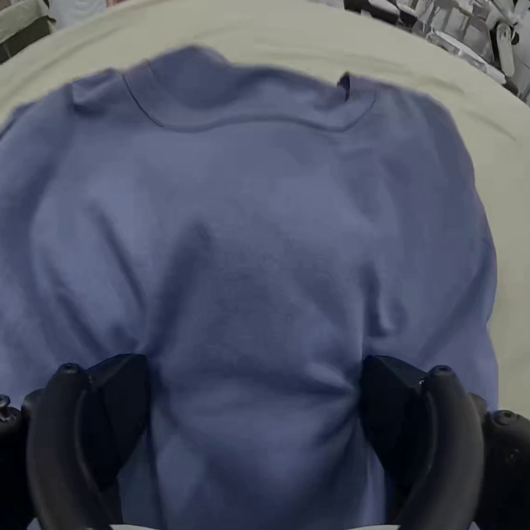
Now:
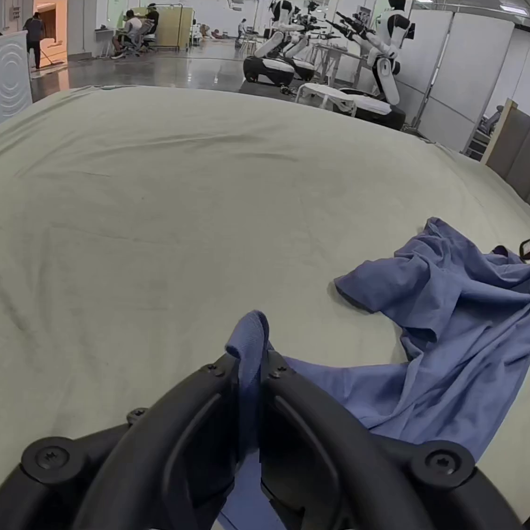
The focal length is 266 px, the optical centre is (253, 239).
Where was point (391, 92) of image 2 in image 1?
[507, 62]
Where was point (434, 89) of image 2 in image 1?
out of view
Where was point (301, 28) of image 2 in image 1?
out of view
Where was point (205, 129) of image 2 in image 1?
[404, 57]
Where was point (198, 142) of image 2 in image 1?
[413, 74]
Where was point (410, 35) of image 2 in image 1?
out of view
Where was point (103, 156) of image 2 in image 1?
[288, 56]
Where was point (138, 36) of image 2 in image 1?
out of view
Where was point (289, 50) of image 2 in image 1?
out of view
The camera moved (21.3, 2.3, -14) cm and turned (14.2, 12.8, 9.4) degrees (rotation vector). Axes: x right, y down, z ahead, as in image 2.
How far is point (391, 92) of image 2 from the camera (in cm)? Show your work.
In image 1: (507, 62)
Lens distortion: too large to triangulate
Depth ≈ 215.3 cm
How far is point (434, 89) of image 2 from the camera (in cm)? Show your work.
In image 1: out of view, so can't triangulate
Depth ≈ 248.9 cm
